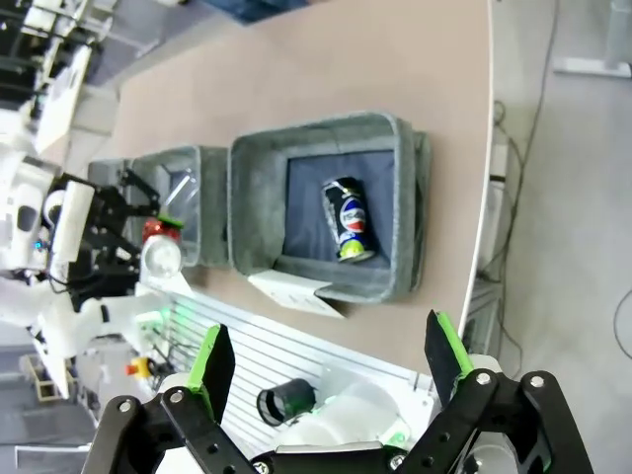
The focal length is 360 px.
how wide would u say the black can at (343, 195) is I'd estimate 55 mm.
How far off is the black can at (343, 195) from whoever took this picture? I'd say 482 mm.
